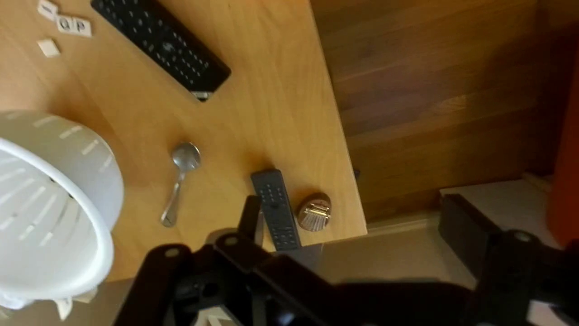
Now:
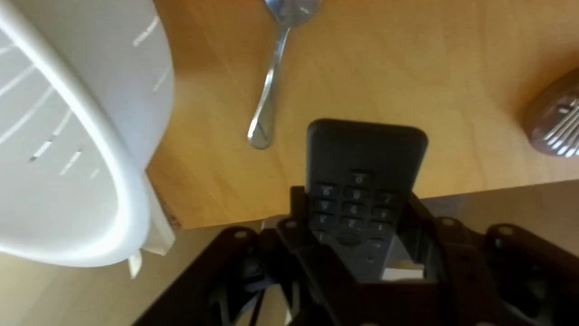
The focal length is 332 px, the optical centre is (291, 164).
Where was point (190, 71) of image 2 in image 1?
[131, 187]
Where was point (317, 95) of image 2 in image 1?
[200, 201]
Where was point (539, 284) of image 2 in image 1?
on the gripper
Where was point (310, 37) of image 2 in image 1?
[196, 176]
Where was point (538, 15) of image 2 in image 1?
[288, 176]
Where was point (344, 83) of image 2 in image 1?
[214, 196]
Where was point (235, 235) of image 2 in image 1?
on the gripper
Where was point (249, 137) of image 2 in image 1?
[161, 220]
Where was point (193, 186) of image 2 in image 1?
[120, 250]
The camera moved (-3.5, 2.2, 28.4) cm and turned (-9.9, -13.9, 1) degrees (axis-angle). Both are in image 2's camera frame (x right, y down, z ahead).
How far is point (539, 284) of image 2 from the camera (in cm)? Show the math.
In image 1: it moves with the camera, so can't triangulate
Depth ~ 10.6 cm
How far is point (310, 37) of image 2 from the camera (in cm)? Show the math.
In image 1: (196, 176)
Lens distortion: small
Corrected for the turn = (196, 176) rotated by (9.9, 13.9, -1) degrees = (278, 120)
Disparity in y = 120 - 37 = 83 px
Pixels from centre = 120 - 164 = -44 px
Depth = (focal length * move down - pixels from centre * move ahead) / disparity = (332 * 2.2 - (-44) * 28.4) / 83 = (730.4 - (-1249.6)) / 83 = 1980 / 83 = 23.9 cm
